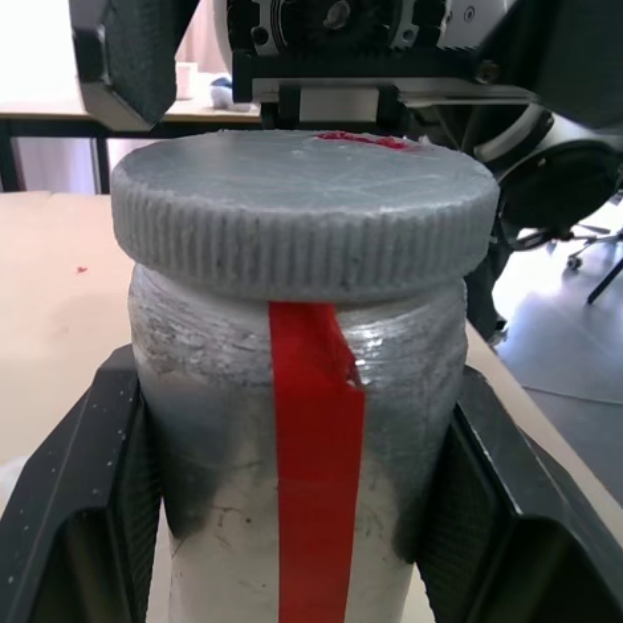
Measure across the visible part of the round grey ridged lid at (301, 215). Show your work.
True span ≈ 4.6 cm
Edges: (113, 210), (492, 221)
Span in pixels = √((492 − 113)² + (221 − 210)²) = 379 px
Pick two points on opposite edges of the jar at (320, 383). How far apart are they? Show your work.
True span ≈ 4.2 cm
Edges: (141, 383), (459, 383)
Span in pixels = 459 − 141 = 318 px
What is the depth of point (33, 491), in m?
0.061
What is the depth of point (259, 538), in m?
0.069
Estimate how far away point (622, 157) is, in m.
0.285
